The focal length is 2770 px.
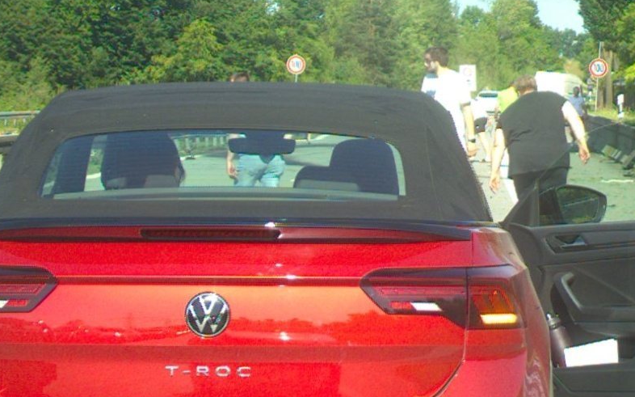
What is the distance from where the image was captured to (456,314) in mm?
6977

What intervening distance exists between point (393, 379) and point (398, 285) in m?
0.23

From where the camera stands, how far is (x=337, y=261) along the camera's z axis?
272 inches

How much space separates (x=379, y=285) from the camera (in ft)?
22.7

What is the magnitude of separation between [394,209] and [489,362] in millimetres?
625

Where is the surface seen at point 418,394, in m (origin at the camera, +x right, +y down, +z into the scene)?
(0.25, 0.48, 6.92)

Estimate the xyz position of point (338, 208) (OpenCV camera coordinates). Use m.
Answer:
(0.05, 0.03, 7.06)

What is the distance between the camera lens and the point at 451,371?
6.86 m

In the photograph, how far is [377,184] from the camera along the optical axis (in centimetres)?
697

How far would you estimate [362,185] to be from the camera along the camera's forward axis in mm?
7130

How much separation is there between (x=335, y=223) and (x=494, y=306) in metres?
0.49

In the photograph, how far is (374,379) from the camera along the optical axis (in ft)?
22.6

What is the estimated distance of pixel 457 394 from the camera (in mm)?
6932

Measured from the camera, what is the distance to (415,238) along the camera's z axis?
281 inches

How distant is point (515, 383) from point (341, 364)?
1.48 ft

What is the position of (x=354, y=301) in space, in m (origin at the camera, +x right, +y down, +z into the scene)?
(0.09, 0.25, 6.87)
